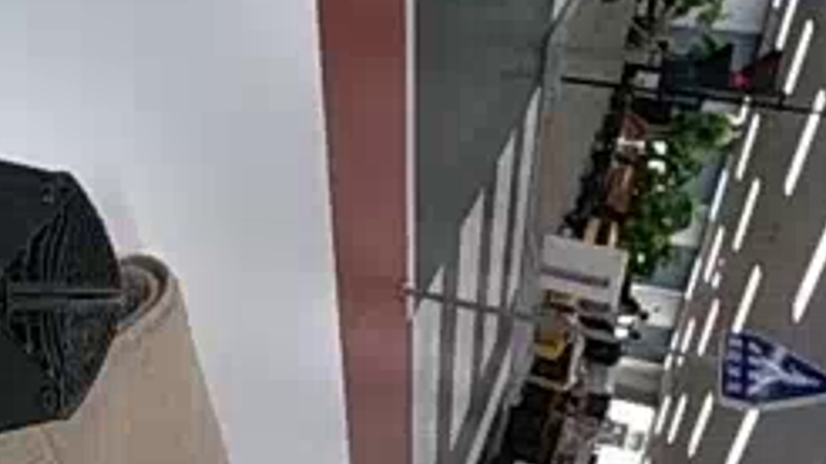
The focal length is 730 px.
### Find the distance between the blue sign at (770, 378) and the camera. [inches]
about 122.1 inches

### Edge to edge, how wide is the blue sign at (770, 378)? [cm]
about 41.1 centimeters

